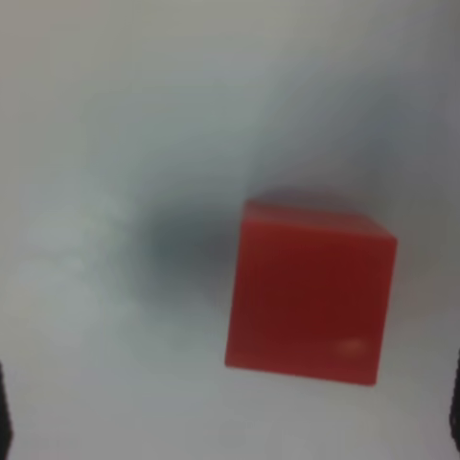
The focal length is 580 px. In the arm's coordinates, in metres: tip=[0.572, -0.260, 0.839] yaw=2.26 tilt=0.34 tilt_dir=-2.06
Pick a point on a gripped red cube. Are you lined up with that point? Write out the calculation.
Gripped red cube: at (312, 280)
Going straight down, the gripper lands at: (225, 341)
Error right in the picture ≈ 0.022 m
Error up in the picture ≈ 0.016 m
Picture right, in the arm's axes = (cos(yaw), sin(yaw)) = (cos(2.26), sin(2.26)) = (-0.636, 0.772)
Picture up, in the arm's axes = (-sin(yaw), cos(yaw)) = (-0.772, -0.636)
Move = error right × picture right + error up × picture up = 0.022 × (-0.636, 0.772) + 0.016 × (-0.772, -0.636) = (-0.026, 0.007) m
Target = tip + move = (0.572, -0.260) + (-0.026, 0.007) = (0.546, -0.253) m
Distance to move = √((-0.026)² + 0.007²) = 0.027 m
Lined up (within 0.02 m)? 0.027 ≥ 0.02, so no
